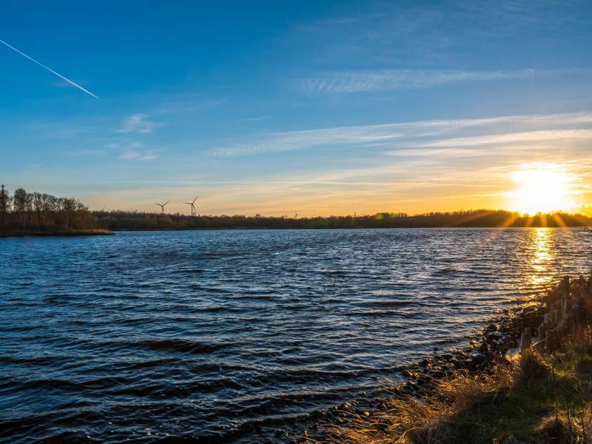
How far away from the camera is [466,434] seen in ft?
24.0

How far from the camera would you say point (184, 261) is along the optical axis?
5291 centimetres

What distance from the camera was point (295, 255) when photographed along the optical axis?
62.5 meters

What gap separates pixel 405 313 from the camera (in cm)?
2158

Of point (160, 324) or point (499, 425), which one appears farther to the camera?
point (160, 324)

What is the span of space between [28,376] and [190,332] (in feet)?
20.6

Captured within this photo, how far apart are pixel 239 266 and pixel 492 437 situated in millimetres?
41136

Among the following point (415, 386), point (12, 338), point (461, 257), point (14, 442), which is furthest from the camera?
point (461, 257)

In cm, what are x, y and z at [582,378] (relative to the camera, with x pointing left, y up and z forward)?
(-615, -336, 923)

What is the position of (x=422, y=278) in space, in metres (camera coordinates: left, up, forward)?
(-10.37, -4.62, 35.06)

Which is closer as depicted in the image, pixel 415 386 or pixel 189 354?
pixel 415 386

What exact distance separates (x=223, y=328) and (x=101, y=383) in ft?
22.0

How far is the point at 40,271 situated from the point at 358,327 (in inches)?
1486

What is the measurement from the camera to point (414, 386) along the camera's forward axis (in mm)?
11930

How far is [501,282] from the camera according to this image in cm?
3322

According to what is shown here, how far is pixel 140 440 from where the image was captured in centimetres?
951

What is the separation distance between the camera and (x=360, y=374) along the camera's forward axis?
515 inches

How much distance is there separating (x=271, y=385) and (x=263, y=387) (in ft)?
0.79

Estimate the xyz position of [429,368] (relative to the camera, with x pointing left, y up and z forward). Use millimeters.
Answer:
(-4179, -4572, 13430)

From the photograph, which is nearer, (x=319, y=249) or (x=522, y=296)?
(x=522, y=296)

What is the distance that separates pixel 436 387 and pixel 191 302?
673 inches

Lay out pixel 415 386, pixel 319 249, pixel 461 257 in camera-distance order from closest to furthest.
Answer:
pixel 415 386 < pixel 461 257 < pixel 319 249

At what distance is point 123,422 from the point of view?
10266mm
